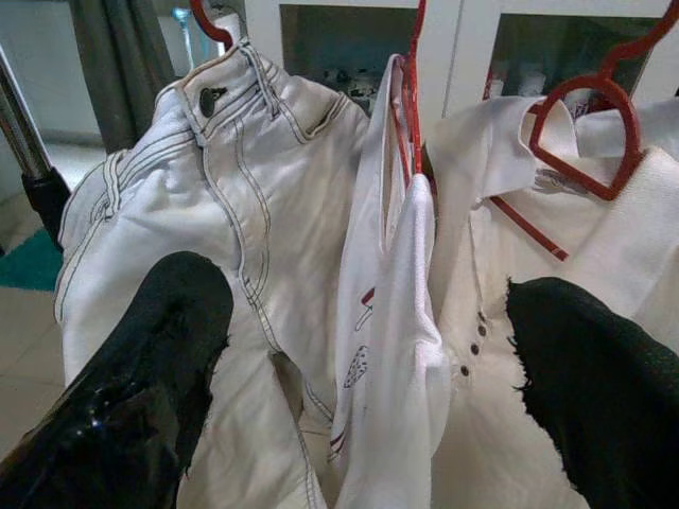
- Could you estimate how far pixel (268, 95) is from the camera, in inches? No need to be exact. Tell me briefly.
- Along the camera's viewing axis, pixel (268, 95) is 11 inches out.
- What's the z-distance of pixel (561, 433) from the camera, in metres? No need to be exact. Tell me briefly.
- Looking through the camera, pixel (561, 433) is about 0.08 metres away.
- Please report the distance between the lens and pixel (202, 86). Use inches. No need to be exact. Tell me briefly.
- From where the picture was taken, pixel (202, 86) is about 10 inches away.
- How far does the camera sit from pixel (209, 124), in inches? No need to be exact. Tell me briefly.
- The camera is separated from pixel (209, 124) by 10 inches.
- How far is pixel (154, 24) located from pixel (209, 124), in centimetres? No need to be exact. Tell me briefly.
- Measured in 3D, the distance from pixel (154, 24) to pixel (209, 124) is 95 centimetres.
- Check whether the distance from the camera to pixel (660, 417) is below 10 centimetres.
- yes
